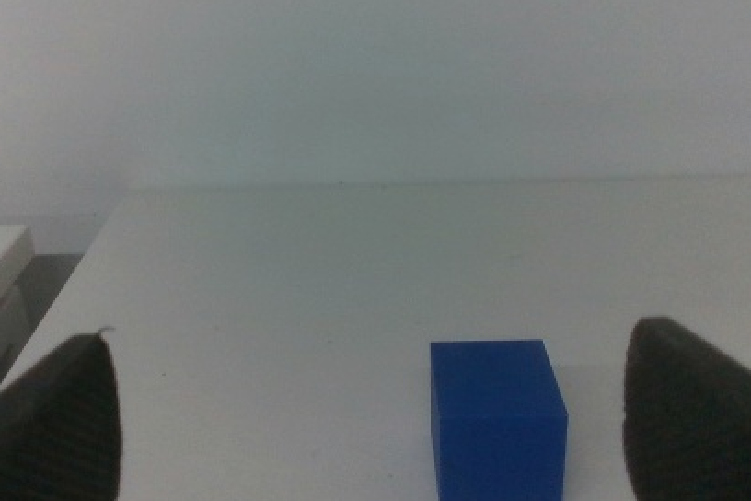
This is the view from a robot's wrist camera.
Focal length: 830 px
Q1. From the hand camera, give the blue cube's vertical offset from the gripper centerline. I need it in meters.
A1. down by 0.127 metres

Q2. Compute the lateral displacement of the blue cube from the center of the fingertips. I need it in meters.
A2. right by 0.054 metres

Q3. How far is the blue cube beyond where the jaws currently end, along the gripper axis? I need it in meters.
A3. 0.162 metres

